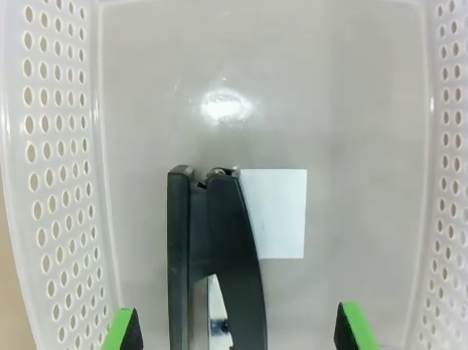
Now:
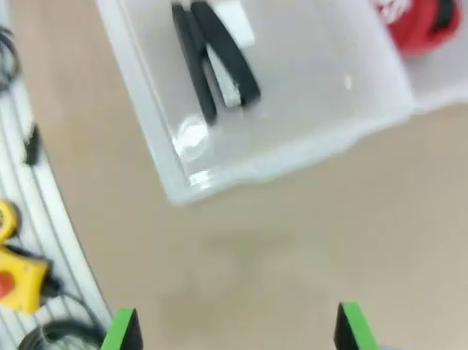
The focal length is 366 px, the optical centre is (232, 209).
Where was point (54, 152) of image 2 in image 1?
out of view
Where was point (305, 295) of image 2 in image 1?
out of view
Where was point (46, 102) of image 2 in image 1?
out of view
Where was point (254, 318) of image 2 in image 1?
out of view
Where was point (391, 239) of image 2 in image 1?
out of view
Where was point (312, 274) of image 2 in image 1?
out of view
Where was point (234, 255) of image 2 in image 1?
out of view
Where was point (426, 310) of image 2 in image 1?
out of view
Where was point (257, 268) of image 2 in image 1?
out of view
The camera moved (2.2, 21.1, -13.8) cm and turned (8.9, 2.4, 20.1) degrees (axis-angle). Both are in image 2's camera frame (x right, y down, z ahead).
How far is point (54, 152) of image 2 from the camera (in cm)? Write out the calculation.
Match in image 1: out of view, so can't triangulate
Depth by eye ≈ 33.4 cm
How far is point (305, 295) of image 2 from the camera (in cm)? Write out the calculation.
Match in image 1: out of view, so can't triangulate
Depth by eye ≈ 35.6 cm
